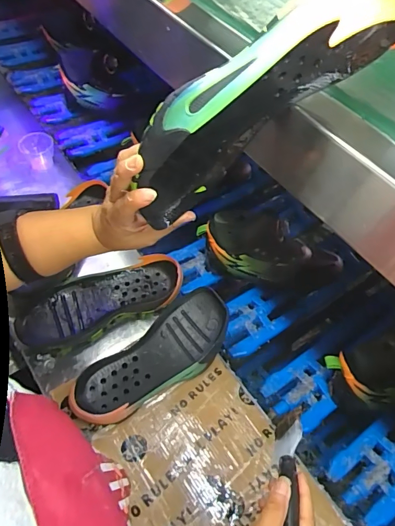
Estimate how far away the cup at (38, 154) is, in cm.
82.3
